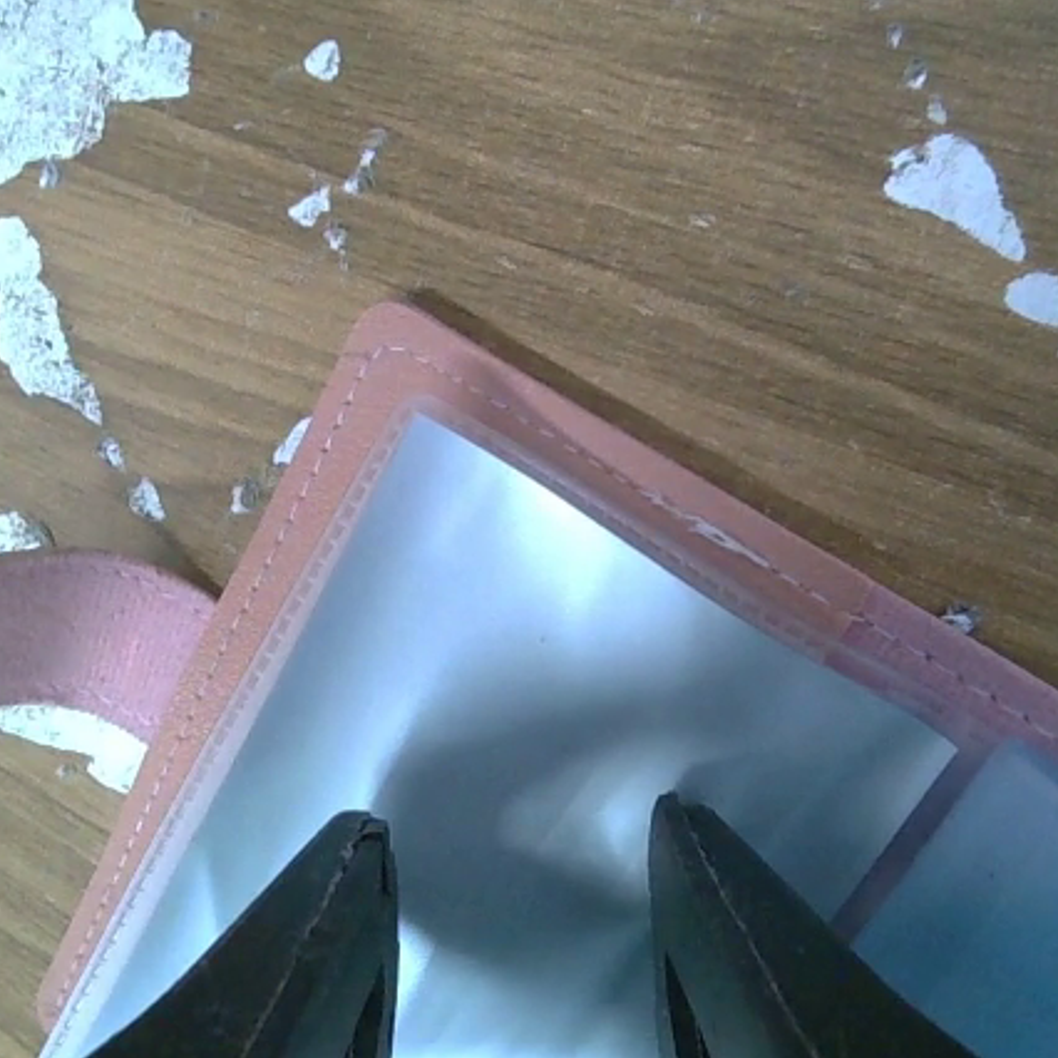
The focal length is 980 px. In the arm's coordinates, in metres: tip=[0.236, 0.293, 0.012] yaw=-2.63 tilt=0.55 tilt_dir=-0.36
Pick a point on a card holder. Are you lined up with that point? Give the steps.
Card holder: at (497, 627)
Going straight down, the gripper lands at: (530, 859)
Gap right in the image: about -0.003 m
Gap up in the image: about 0.023 m
Image right, in the arm's axes = (cos(yaw), sin(yaw)) = (cos(-2.63), sin(-2.63)) = (-0.872, -0.490)
Image up, in the arm's axes = (-sin(yaw), cos(yaw)) = (0.490, -0.872)
Move = gap right * image right + gap up * image up = -0.003 * (-0.872, -0.490) + 0.023 * (0.490, -0.872) = (0.014, -0.019) m
Target = tip + move = (0.236, 0.293) + (0.014, -0.019) = (0.250, 0.274) m
Distance to move = sqrt(0.014^2 + (-0.019)^2) = 0.024 m
Lined up (within 0.02 m)? 0.024 >= 0.02, so no
